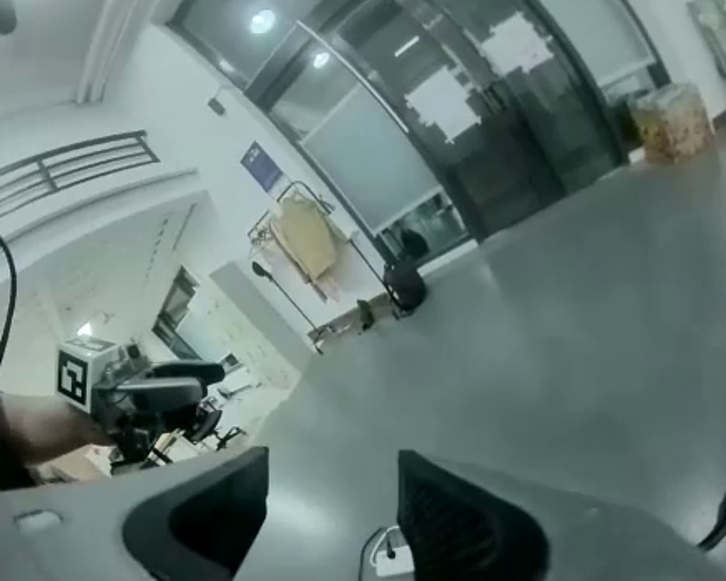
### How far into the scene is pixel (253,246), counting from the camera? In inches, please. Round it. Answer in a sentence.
Pixel (253,246) appears at a camera distance of 96 in.

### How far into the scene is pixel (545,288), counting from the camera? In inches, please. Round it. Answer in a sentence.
Pixel (545,288) appears at a camera distance of 52 in.

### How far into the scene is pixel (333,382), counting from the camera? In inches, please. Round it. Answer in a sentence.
Pixel (333,382) appears at a camera distance of 81 in.

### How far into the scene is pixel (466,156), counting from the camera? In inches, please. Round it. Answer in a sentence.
Pixel (466,156) appears at a camera distance of 81 in.

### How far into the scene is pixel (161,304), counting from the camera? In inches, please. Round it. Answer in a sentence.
Pixel (161,304) appears at a camera distance of 154 in.

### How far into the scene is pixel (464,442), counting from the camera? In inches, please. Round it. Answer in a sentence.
Pixel (464,442) appears at a camera distance of 35 in.

